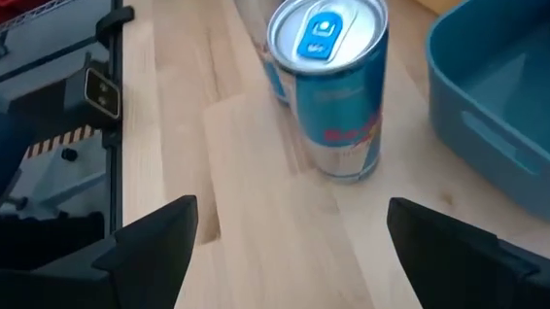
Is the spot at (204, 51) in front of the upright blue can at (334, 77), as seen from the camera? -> no
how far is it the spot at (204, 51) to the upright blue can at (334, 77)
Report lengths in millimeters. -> approximately 247 mm
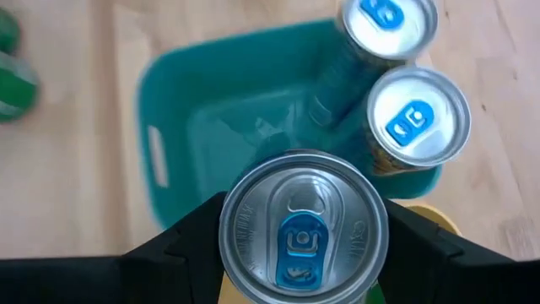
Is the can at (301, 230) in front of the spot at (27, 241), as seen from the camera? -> yes
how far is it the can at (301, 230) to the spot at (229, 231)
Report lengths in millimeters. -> approximately 20 mm
